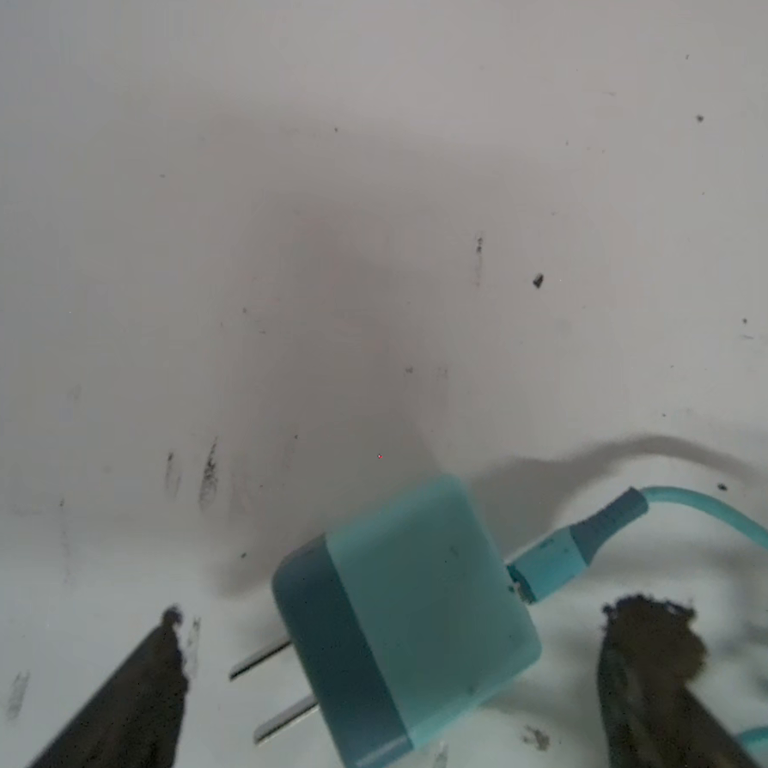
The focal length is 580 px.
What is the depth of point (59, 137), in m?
0.163
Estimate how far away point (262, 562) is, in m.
0.143
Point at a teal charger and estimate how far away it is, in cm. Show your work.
Position in the image: (409, 624)
Edges: (306, 675), (508, 572)
Size in the image = √((508 − 306)² + (675 − 572)²) = 227 px
True size ≈ 4.6 cm
Distance from the camera = focal length × true size ÷ size in the image = 580 × 4.6 ÷ 227 = 11.8 cm
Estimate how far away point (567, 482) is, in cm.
15.1
